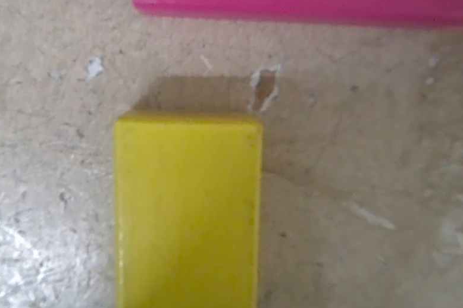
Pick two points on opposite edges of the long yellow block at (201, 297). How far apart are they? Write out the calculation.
Physical span ≈ 2.7 cm
Edge pixels: (118, 297), (256, 297)
Span in pixels = 256 - 118 = 138 px
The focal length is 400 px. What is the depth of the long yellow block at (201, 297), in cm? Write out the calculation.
Depth = focal length · physical span / span in pixels = 400 · 2.7 / 138 = 7.8 cm
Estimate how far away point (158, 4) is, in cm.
7.4
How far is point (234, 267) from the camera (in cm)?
7.8
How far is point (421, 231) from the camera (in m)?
0.091
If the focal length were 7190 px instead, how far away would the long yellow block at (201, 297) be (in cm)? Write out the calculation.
Depth = focal length · physical span / span in pixels = 7190 · 2.7 / 138 = 140.7 cm
